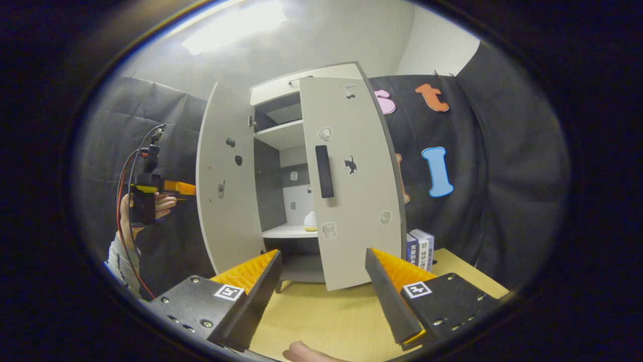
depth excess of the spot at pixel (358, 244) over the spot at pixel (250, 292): 0.328 m
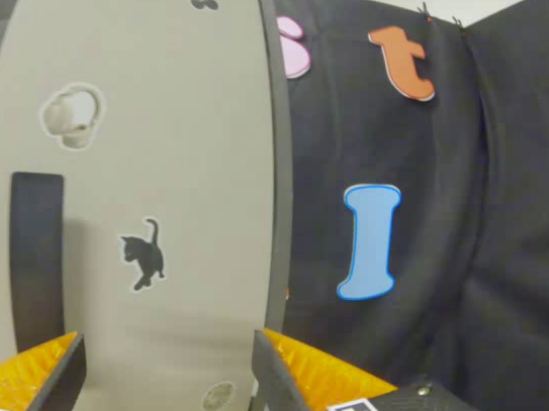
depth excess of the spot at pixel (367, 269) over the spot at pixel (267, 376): 0.638 m
